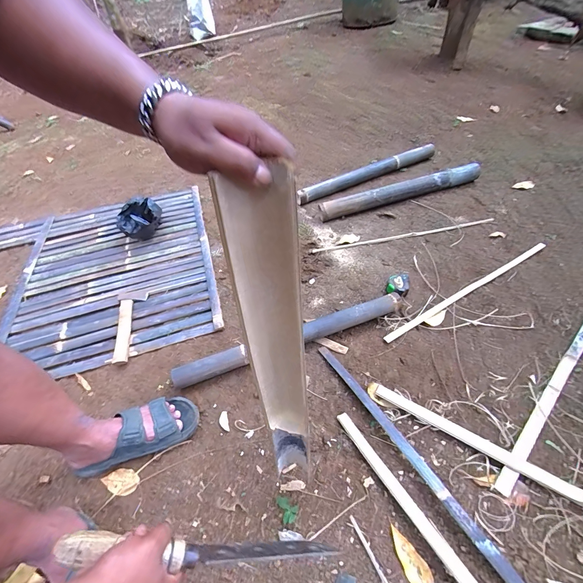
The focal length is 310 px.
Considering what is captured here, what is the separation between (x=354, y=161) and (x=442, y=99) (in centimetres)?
80.9

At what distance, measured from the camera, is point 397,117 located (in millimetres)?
1842

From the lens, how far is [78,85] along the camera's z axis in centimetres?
27.2

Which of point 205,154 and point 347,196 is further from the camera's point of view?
point 347,196

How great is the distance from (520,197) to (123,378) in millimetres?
1562

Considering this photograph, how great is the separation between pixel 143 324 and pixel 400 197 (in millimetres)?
1084

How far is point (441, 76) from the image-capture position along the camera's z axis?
216.6 centimetres

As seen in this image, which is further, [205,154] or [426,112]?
[426,112]

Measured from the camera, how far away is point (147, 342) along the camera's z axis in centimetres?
92.4

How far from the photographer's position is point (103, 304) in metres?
1.05

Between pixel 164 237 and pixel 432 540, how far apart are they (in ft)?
4.09

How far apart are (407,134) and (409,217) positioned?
0.72 metres

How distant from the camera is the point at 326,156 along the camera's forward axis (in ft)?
5.35

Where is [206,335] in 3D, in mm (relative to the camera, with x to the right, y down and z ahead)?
(-254, 131, 922)

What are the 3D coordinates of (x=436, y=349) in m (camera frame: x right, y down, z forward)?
(0.390, 0.157, 0.827)

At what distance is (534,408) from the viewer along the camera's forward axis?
0.71 metres

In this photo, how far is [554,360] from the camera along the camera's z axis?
78.2 cm

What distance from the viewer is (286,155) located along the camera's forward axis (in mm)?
260

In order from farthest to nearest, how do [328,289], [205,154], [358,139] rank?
[358,139] > [328,289] > [205,154]

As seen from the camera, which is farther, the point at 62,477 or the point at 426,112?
the point at 426,112

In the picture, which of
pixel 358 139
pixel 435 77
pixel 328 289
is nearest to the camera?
pixel 328 289

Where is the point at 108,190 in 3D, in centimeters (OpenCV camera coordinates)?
(-93.5, -51.8, 157.1)

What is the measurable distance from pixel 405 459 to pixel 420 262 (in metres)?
0.64
